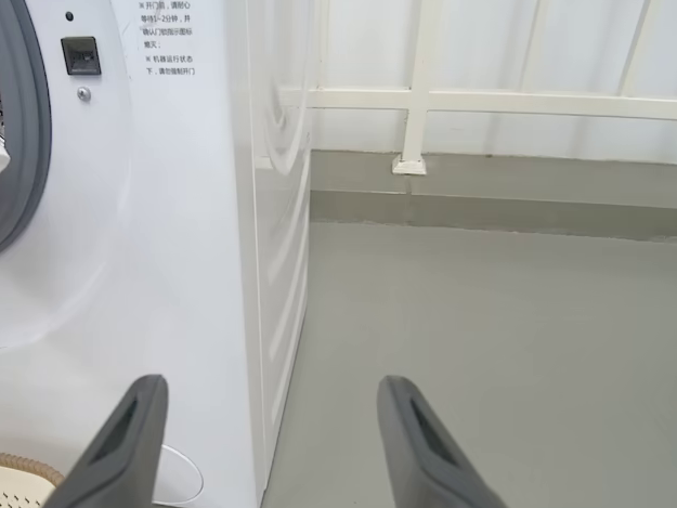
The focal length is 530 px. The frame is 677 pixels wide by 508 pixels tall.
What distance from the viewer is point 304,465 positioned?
2.099 ft

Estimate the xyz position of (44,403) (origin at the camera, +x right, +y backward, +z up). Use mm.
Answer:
(-286, -469, -142)

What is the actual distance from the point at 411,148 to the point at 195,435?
1.00m

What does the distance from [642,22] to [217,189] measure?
1.12 metres

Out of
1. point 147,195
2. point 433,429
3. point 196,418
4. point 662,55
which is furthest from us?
point 662,55

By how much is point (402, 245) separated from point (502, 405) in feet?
1.59

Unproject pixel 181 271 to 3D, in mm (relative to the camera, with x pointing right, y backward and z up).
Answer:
(-117, -387, -11)

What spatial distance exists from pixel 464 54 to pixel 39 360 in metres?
1.11

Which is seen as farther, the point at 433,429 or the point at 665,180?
the point at 665,180

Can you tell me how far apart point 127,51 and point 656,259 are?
1131 millimetres

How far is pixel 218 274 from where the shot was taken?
1.273 feet

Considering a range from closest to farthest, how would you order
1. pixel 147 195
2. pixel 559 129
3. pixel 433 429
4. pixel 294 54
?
pixel 433 429
pixel 147 195
pixel 294 54
pixel 559 129

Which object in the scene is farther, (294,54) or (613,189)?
(613,189)

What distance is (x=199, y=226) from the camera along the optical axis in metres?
0.37

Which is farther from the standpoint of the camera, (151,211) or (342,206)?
(342,206)

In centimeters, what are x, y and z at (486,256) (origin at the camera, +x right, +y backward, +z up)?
(29.3, -115.1, -0.9)

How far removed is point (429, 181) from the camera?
128.8 centimetres

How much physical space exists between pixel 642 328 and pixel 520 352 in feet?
0.75

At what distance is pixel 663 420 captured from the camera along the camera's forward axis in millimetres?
753

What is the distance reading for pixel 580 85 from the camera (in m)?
1.28

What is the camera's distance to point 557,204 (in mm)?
1205

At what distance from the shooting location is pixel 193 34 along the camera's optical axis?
31.5cm

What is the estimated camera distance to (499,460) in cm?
67.2
